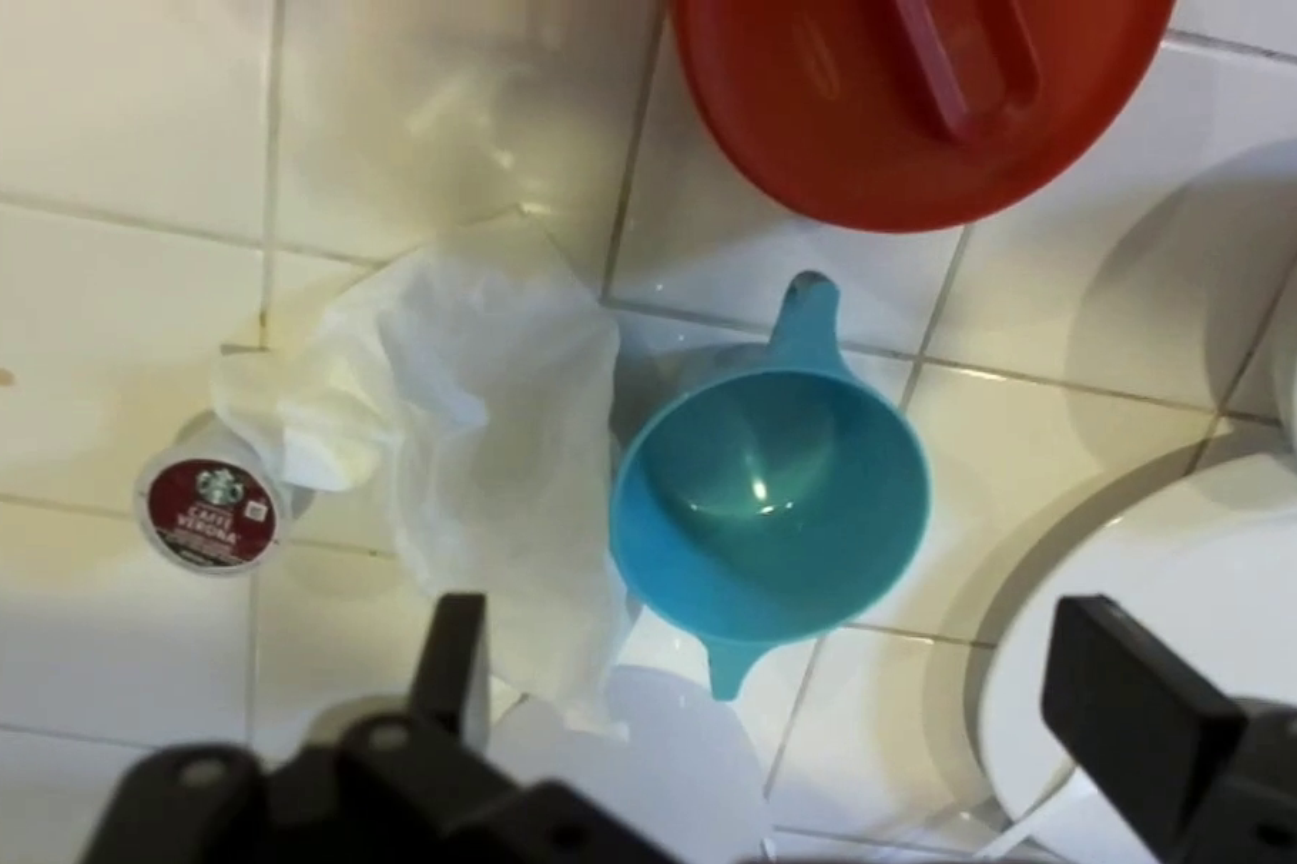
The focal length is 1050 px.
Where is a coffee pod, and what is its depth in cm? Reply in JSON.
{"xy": [213, 513], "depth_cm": 33.6}
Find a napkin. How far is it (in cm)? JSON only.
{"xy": [516, 415], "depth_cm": 37.1}
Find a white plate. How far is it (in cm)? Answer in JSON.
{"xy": [1244, 613], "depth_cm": 40.0}
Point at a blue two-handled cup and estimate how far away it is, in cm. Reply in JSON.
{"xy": [773, 543], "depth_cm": 37.2}
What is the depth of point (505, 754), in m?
0.41
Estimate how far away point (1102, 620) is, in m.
0.15
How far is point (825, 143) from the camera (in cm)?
27.2
